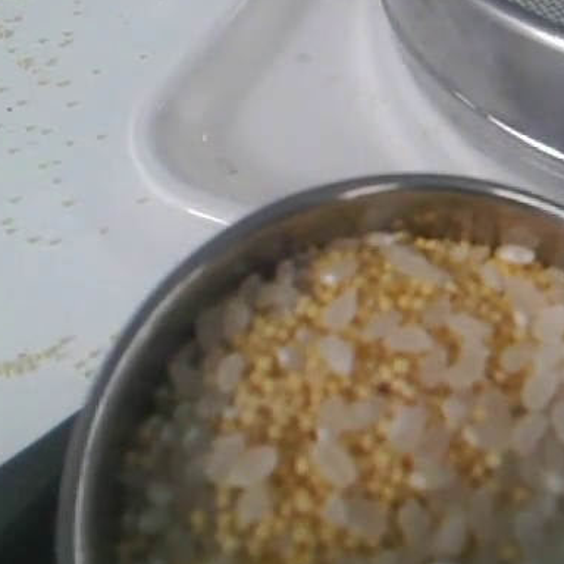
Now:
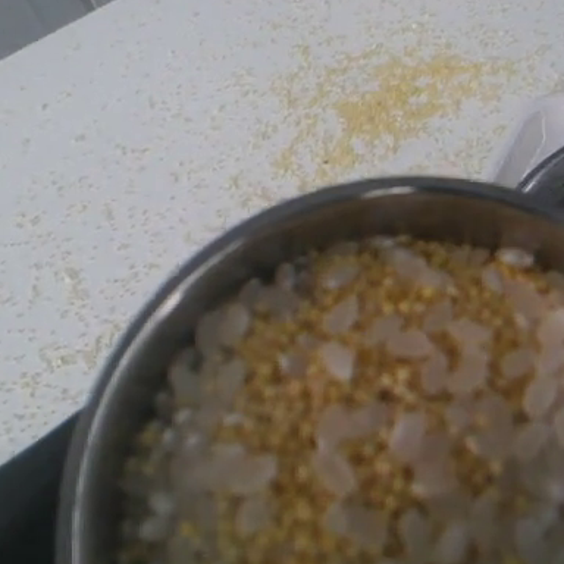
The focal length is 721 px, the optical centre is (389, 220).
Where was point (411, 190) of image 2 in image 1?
moved
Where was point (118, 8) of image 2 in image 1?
out of view
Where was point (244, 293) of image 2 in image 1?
moved
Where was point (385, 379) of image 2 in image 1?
moved
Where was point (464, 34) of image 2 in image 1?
out of view
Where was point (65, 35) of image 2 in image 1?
out of view
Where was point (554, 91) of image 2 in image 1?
out of view
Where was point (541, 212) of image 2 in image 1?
moved
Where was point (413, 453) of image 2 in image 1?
moved
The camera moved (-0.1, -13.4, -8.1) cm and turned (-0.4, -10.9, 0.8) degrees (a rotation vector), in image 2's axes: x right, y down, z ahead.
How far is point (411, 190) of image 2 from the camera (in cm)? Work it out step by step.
Match in image 1: it moved, so can't triangulate
Estimated depth ≈ 9.2 cm
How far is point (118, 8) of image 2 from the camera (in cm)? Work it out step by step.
Match in image 1: out of view, so can't triangulate
Estimated depth ≈ 50.7 cm
